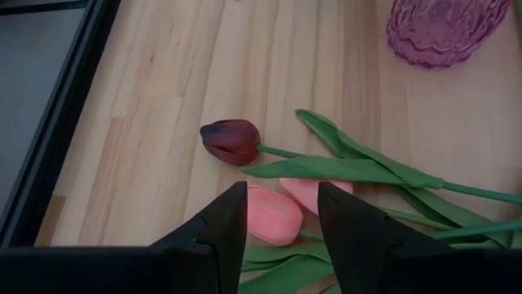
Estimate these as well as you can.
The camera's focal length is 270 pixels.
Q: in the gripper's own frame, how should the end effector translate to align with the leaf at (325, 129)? Right 36 millimeters and up 2 millimeters
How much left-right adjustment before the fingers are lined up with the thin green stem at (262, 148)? Left 11 millimeters
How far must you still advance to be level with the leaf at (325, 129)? 94 millimeters
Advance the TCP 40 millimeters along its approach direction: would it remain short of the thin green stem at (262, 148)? Yes
